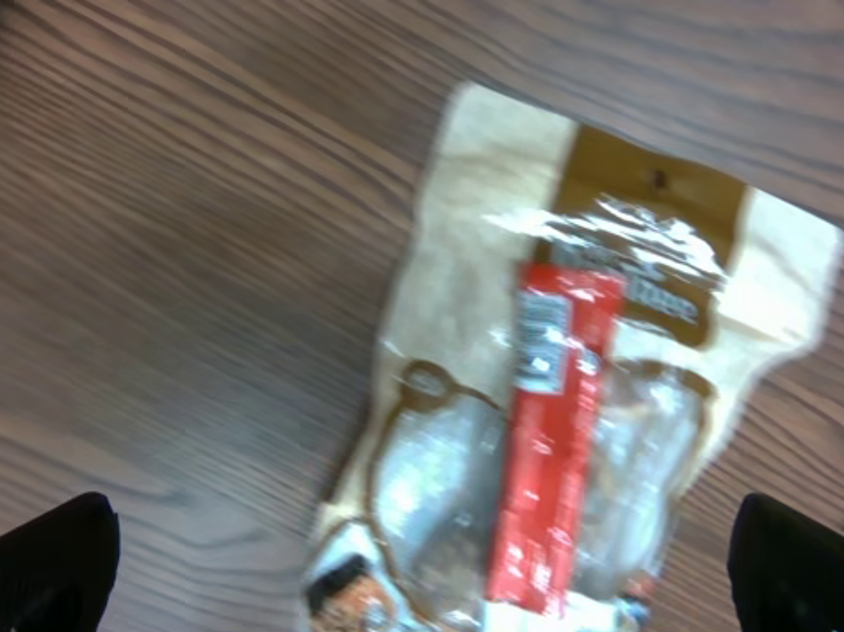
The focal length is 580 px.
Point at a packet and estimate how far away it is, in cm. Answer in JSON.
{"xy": [549, 196], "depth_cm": 20.1}
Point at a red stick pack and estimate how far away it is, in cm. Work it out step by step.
Position in the image: (568, 296)
Endpoints: (515, 604), (575, 271)
Span in the image = √((575 − 515)² + (604 − 271)²) = 338 px
Physical span ≈ 12.2 cm
Distance = focal length × physical span ÷ span in the image = 580 × 12.2 ÷ 338 = 20.9 cm
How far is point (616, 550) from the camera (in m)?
0.22
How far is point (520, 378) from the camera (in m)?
0.19
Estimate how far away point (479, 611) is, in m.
0.22
